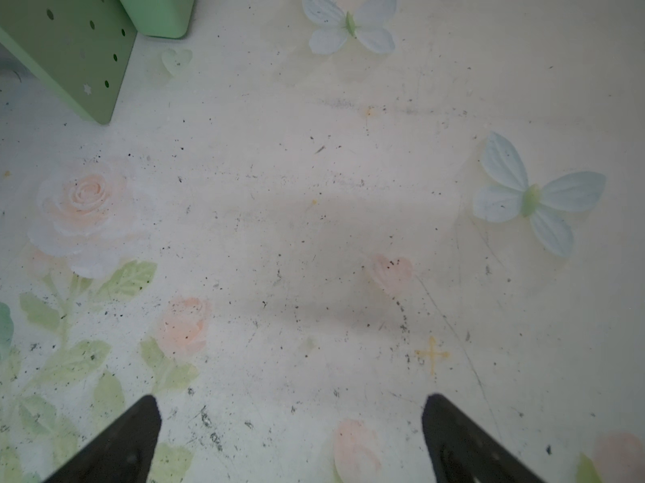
Input: What depth does the camera see pixel (275, 219) at?
Options: 437 millimeters | 239 millimeters
Output: 239 millimeters
Input: Could you figure out which of pixel (422, 92) and pixel (223, 316) is farther away?
Options: pixel (422, 92) | pixel (223, 316)
Output: pixel (422, 92)
Input: Quick check: how far is pixel (87, 164) from pixel (471, 416)?
Options: 389 millimeters | 236 millimeters
Output: 389 millimeters
Input: what depth is pixel (71, 37) at
Options: 118 millimeters | 367 millimeters | 208 millimeters
Output: 208 millimeters
Input: Depth estimate for pixel (471, 416), please.
Options: 210 millimeters | 334 millimeters
Output: 210 millimeters
Input: i need the depth for pixel (87, 164)
Options: 143 millimeters | 239 millimeters
Output: 239 millimeters
